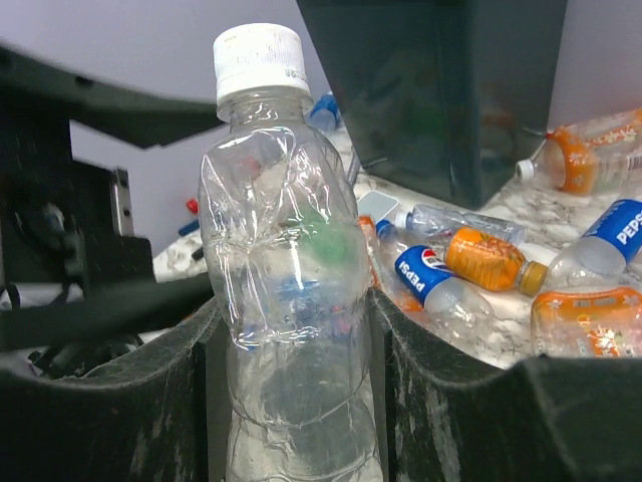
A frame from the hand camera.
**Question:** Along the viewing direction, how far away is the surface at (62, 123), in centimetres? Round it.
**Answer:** 21 centimetres

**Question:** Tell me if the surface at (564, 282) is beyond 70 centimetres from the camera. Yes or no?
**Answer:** no

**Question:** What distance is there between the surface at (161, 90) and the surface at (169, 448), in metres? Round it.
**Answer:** 0.80 metres

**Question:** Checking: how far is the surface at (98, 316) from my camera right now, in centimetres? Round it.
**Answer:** 17 centimetres

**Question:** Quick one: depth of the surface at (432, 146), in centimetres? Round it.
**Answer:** 56 centimetres

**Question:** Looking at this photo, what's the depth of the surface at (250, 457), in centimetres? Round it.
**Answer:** 11 centimetres

